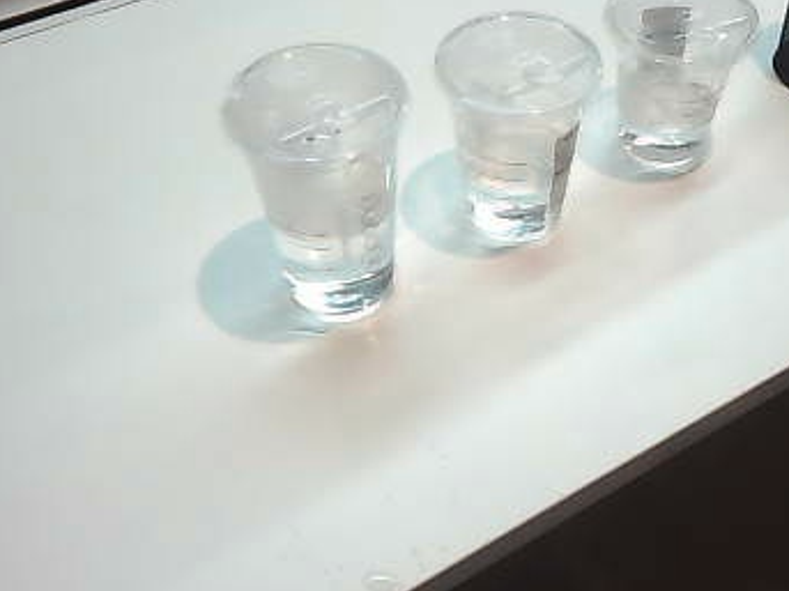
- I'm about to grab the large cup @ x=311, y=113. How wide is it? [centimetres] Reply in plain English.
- The physical width of the large cup @ x=311, y=113 comes out to 7.6 cm.
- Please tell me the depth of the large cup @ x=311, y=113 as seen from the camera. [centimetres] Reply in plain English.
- The camera sees the large cup @ x=311, y=113 at a depth of 53.9 cm.
